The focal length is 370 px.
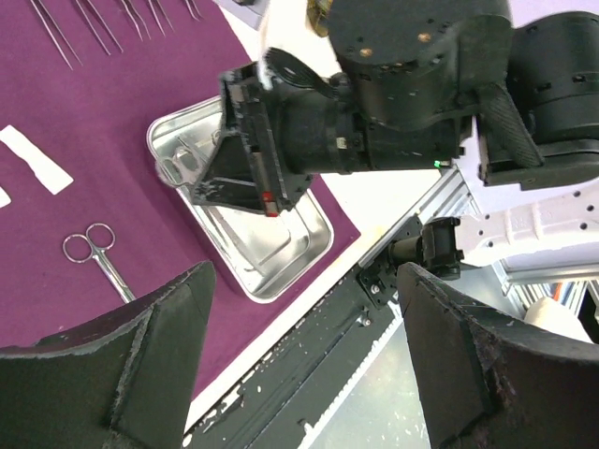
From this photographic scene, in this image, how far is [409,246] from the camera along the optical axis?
0.587m

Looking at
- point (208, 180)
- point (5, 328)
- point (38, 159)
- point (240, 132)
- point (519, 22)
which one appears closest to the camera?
point (240, 132)

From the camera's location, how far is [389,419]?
54.7 centimetres

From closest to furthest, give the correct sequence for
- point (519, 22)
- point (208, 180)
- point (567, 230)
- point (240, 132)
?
1. point (240, 132)
2. point (208, 180)
3. point (567, 230)
4. point (519, 22)

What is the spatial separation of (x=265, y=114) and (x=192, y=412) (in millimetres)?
337

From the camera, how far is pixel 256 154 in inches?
9.43

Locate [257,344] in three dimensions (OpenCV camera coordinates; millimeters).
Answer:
(-58, 149, 455)

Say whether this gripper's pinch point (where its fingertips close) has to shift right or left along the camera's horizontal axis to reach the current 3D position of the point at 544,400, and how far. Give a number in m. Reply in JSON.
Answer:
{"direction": "right", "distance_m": 0.037}

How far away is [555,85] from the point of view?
176mm

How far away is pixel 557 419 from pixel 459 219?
477 mm

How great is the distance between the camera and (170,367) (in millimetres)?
102

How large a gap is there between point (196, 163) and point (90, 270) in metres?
0.172

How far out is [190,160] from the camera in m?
0.450

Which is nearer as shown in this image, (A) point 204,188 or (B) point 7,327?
(A) point 204,188

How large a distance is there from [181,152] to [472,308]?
0.415 m

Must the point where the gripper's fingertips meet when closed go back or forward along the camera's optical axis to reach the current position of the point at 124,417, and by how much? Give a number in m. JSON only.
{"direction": "back", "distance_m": 0.072}

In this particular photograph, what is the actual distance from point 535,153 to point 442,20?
0.284ft

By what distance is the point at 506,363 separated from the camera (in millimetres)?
67

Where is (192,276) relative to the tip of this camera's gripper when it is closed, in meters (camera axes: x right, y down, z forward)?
(-0.039, -0.002, -0.024)

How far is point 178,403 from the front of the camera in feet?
0.355

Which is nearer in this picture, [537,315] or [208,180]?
[208,180]

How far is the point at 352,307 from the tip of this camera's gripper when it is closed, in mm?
424

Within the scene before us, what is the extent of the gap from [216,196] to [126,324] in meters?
0.218

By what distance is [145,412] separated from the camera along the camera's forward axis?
0.284 ft

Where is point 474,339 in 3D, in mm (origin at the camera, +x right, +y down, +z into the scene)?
(38, 25, 81)

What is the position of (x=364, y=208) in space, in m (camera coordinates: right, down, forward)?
(0.102, -0.029, 0.618)

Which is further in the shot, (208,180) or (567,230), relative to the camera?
(567,230)
